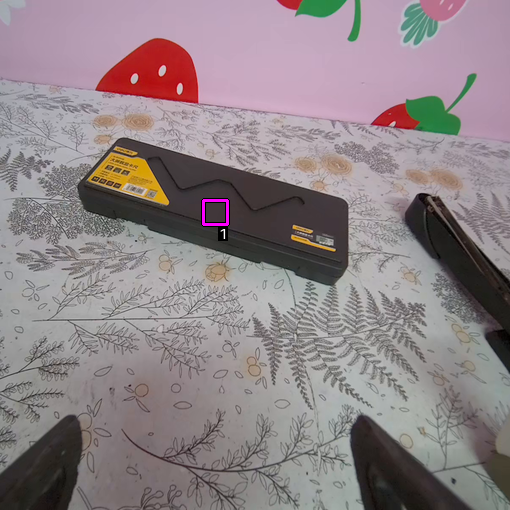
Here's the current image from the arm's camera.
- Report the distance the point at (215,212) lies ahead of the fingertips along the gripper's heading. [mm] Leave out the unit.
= 188
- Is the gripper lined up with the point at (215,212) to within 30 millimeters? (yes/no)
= yes
